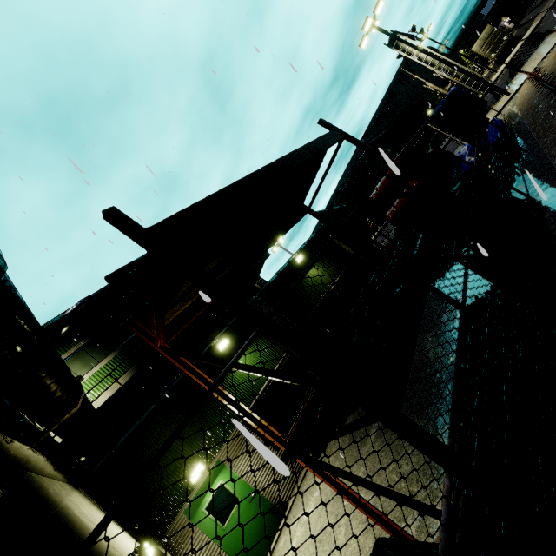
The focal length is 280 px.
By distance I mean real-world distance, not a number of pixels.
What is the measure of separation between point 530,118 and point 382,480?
44.4ft

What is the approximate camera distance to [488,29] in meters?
33.0

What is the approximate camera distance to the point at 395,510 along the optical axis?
4.40m

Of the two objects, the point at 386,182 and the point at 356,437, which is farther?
the point at 356,437

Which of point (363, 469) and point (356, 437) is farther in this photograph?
point (356, 437)

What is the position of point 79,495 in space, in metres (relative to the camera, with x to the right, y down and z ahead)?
(-4.30, 4.71, 6.02)

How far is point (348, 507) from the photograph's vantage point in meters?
5.59

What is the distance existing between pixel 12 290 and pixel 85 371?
15290mm

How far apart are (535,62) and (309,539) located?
2514cm

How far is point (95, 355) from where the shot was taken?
54.7ft

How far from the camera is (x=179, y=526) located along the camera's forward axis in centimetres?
734

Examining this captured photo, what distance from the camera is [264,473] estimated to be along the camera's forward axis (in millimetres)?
8656

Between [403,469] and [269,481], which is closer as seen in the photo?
[403,469]

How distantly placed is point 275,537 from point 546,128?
14339mm

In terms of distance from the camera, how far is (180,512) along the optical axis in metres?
7.52

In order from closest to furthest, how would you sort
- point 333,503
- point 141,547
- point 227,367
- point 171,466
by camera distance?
point 227,367 → point 141,547 → point 333,503 → point 171,466

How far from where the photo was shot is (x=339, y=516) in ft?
18.7

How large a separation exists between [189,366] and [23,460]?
305 centimetres

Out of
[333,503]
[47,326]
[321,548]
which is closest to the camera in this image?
[321,548]

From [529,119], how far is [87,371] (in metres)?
24.2

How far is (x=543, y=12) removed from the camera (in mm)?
28219

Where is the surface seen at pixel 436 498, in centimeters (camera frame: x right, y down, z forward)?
(220, 306, 386)

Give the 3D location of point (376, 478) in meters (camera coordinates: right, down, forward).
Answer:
(1.90, 3.87, 5.37)
